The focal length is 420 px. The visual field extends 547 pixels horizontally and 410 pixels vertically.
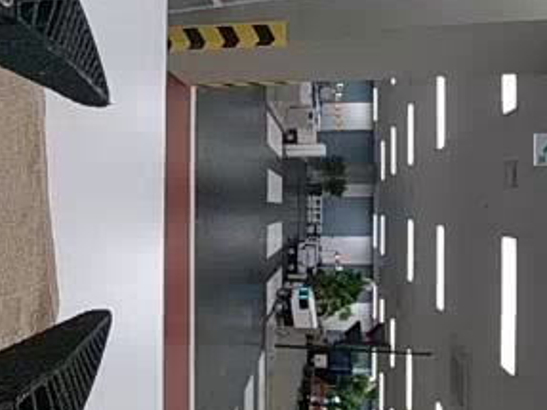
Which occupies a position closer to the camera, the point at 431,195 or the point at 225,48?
the point at 225,48

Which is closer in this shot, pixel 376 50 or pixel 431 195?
pixel 376 50

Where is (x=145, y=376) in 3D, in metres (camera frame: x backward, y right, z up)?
(-0.551, -0.171, -0.230)

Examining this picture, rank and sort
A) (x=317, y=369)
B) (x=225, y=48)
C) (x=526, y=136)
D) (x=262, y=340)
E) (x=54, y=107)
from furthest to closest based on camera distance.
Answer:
(x=317, y=369)
(x=262, y=340)
(x=526, y=136)
(x=225, y=48)
(x=54, y=107)

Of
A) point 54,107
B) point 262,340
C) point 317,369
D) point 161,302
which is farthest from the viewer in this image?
point 317,369

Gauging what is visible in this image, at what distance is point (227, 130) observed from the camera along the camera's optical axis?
4484 millimetres

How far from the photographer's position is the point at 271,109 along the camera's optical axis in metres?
7.381

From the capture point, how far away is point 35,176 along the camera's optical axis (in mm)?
318

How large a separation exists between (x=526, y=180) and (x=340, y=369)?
11025 millimetres

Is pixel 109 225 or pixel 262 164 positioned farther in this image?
pixel 262 164

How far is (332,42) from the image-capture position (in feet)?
7.250

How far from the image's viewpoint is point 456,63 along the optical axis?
250.6 centimetres

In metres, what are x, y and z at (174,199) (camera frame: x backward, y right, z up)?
(-3.049, -0.731, 0.042)

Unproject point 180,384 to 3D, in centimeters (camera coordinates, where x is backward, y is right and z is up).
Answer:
(-306.7, -69.7, -133.6)

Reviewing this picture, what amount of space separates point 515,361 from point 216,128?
3.498m

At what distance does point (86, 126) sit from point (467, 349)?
5565mm

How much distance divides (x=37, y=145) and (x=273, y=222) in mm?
7225

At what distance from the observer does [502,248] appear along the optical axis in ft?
13.246

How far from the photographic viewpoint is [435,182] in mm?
6683

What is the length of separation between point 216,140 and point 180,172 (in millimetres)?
1025

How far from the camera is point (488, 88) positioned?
14.464 feet

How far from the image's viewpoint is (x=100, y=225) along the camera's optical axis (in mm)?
455

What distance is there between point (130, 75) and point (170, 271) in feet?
8.572
